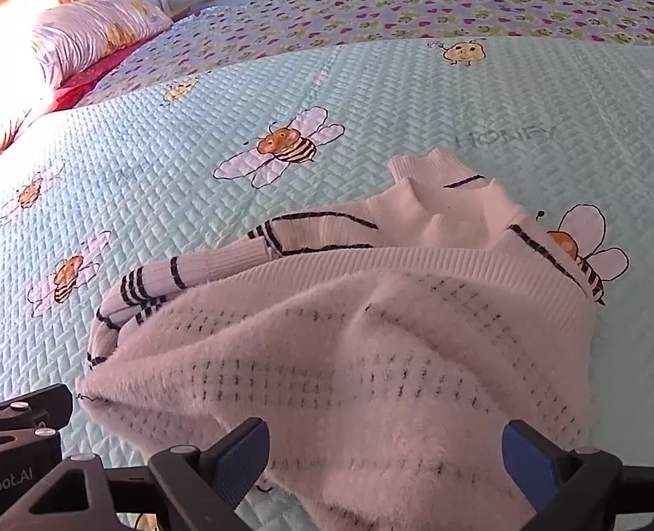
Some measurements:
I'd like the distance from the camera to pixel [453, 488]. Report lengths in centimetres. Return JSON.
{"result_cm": 17.0}
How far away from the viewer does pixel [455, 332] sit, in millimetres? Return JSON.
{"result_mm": 229}
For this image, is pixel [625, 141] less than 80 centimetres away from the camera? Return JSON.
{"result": true}
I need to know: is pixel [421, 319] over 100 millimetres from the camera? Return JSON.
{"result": true}
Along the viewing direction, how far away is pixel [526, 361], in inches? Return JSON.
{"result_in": 9.2}
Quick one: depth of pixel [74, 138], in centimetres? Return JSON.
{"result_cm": 90.3}
